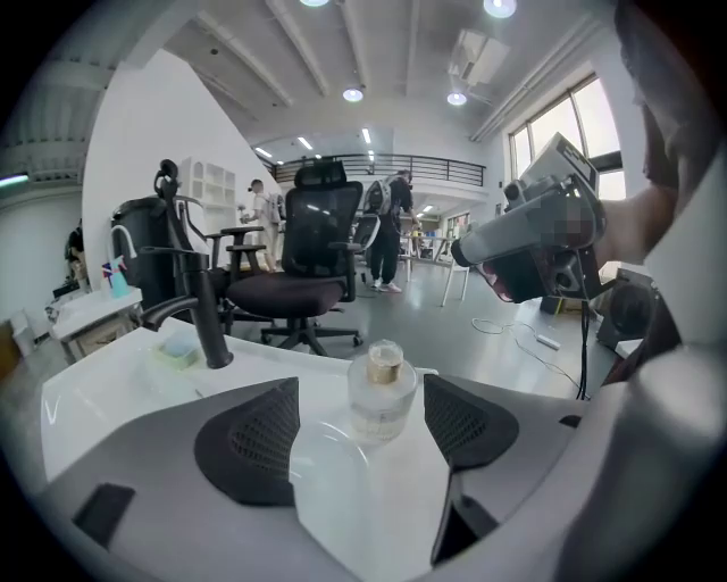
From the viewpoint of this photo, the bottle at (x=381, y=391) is 13 centimetres away.
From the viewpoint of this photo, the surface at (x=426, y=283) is 271 centimetres away.
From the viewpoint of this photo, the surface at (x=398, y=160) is 467 centimetres away.
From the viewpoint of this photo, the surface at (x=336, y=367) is 25 centimetres away.
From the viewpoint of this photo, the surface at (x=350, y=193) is 92 centimetres away.
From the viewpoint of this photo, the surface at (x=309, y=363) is 25 centimetres away.
